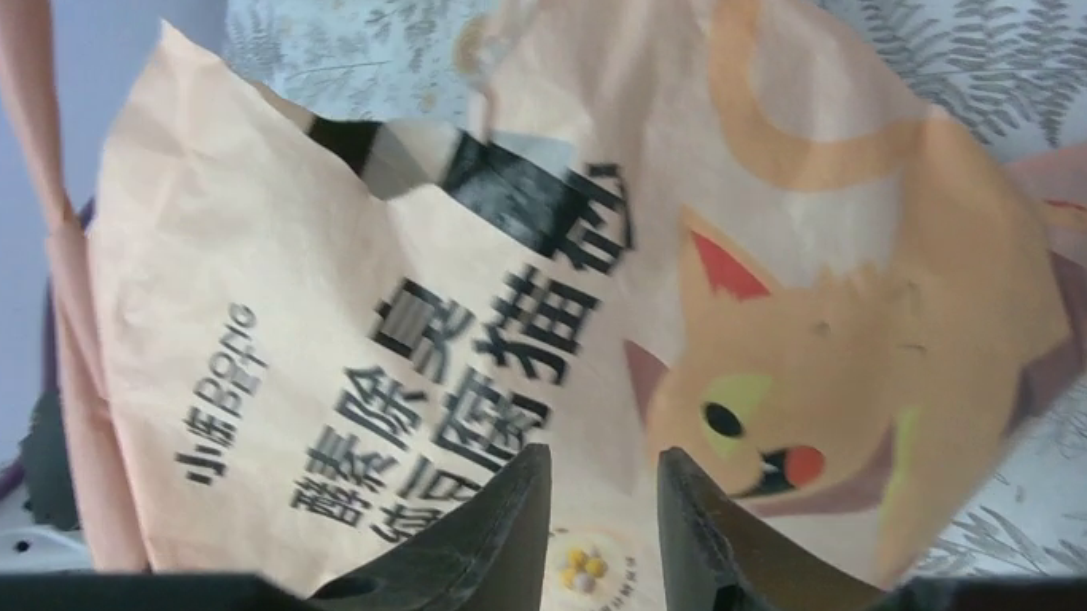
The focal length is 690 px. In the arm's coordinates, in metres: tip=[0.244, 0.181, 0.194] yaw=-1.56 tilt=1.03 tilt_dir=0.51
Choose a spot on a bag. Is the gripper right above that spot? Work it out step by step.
Bag: at (672, 274)
Going straight down, the gripper lands at: (881, 407)
Offset right in the picture ≈ 0.006 m (measured parallel to the ground, though from here the point appears left of the landing spot)
Offset up in the picture ≈ 0.041 m
Picture right, in the arm's axes = (cos(yaw), sin(yaw)) = (cos(-1.56), sin(-1.56)) = (0.011, -1.000)
Picture up, in the arm's axes = (-sin(yaw), cos(yaw)) = (1.000, 0.011)
Move = offset right * picture right + offset up * picture up = 0.006 * (0.011, -1.000) + 0.041 * (1.000, 0.011) = (0.041, -0.006) m
Target = tip + move = (0.244, 0.181) + (0.041, -0.006) = (0.285, 0.175) m
Length of the move = sqrt(0.041^2 + (-0.006)^2) = 0.041 m
Lined up (within 0.02 m)? 0.041 >= 0.02, so no
